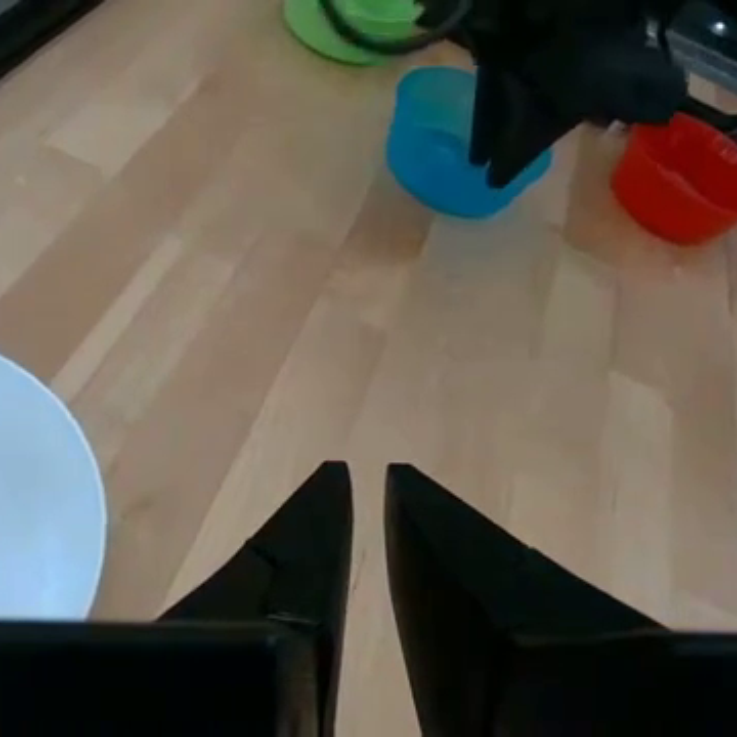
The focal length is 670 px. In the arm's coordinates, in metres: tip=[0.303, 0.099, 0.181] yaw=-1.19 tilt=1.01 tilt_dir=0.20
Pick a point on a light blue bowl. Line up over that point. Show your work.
Light blue bowl: at (435, 172)
Spot straight below the gripper: (193, 705)
Gap right in the picture ≈ 0.127 m
Gap up in the picture ≈ 0.330 m
Picture right, in the arm's axes = (cos(yaw), sin(yaw)) = (cos(-1.19), sin(-1.19)) = (0.372, -0.928)
Picture up, in the arm's axes = (-sin(yaw), cos(yaw)) = (0.928, 0.372)
Move = gap right * picture right + gap up * picture up = 0.127 * (0.372, -0.928) + 0.330 * (0.928, 0.372) = (0.353, 0.005) m
Target = tip + move = (0.303, 0.099) + (0.353, 0.005) = (0.656, 0.104) m
Distance to move = sqrt(0.353^2 + 0.005^2) = 0.353 m
Lined up before moving (within 0.02 m)? 0.353 >= 0.02, so no
